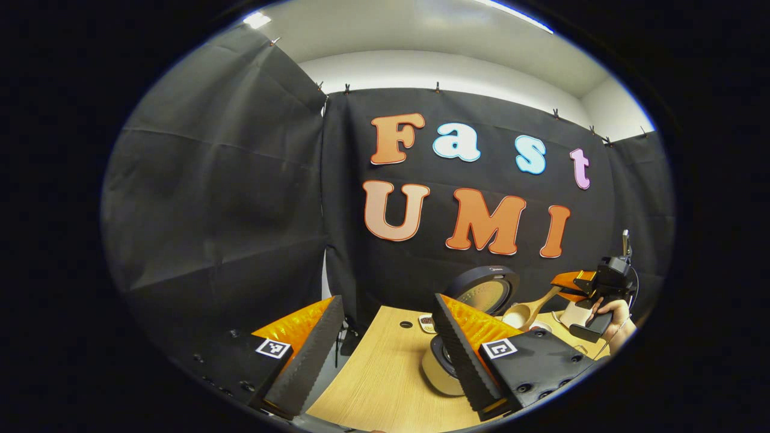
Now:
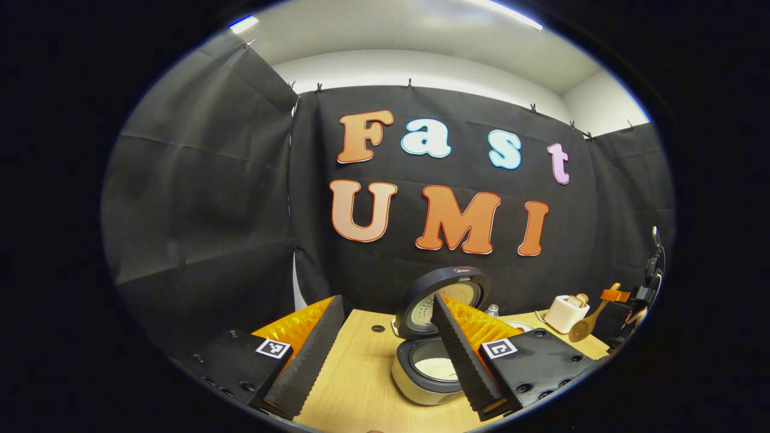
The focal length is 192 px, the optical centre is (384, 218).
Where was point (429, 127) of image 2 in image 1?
[459, 131]
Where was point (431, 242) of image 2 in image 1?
[460, 242]
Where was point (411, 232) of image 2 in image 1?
[441, 232]
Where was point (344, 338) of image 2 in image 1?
[374, 333]
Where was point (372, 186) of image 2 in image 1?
[405, 188]
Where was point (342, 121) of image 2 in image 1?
[374, 122]
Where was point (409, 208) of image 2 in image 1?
[441, 210]
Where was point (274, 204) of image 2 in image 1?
[307, 203]
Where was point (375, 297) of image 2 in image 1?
[403, 294]
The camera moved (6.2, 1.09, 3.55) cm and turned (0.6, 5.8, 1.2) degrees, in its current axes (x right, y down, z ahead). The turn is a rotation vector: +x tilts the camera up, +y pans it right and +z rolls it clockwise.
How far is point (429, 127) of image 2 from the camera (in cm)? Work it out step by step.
Same point in image 1: (459, 131)
Lens distortion: too large to triangulate
Estimated depth ~ 83.5 cm
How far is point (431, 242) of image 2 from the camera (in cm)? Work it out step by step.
Same point in image 1: (460, 242)
Lens distortion: small
With the camera's turn undone = (460, 242) rotated by (-0.6, -5.8, -1.2) degrees = (439, 242)
Disparity in x = 439 - 431 = 8 px, too small to triangulate
Estimated depth ~ 84.0 cm
